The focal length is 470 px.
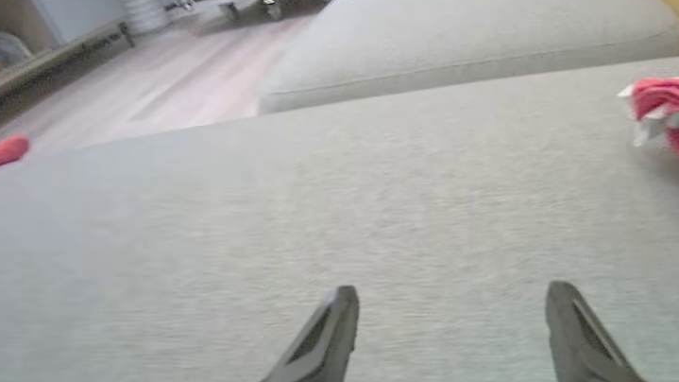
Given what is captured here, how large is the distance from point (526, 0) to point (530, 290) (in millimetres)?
547

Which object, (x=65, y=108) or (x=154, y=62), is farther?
(x=154, y=62)

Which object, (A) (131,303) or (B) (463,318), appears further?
(A) (131,303)

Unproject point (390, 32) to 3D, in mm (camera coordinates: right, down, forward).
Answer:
(69, -205, 644)

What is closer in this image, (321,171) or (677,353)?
(677,353)

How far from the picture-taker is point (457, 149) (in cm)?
28.1

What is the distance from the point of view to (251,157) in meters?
0.35

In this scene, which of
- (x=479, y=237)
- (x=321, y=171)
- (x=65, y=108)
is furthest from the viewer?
(x=65, y=108)

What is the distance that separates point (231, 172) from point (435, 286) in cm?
18.9

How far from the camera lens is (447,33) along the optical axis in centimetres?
59.9

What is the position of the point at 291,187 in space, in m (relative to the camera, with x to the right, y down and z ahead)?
(-0.027, -0.001, 0.293)

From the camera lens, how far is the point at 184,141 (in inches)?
16.80

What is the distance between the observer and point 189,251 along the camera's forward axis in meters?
0.27

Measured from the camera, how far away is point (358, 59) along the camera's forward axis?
0.63m

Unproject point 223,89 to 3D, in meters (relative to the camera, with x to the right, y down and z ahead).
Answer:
(-0.421, -0.373, 1.969)

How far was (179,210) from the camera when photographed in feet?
1.01

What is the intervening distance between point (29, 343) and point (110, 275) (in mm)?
46

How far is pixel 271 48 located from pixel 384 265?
221.9cm

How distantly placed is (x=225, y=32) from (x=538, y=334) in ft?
9.41

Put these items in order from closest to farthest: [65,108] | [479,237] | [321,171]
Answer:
[479,237]
[321,171]
[65,108]

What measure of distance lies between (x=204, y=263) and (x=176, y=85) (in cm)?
205.6

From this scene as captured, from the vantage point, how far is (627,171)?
21.9 centimetres

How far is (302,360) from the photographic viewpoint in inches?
3.49
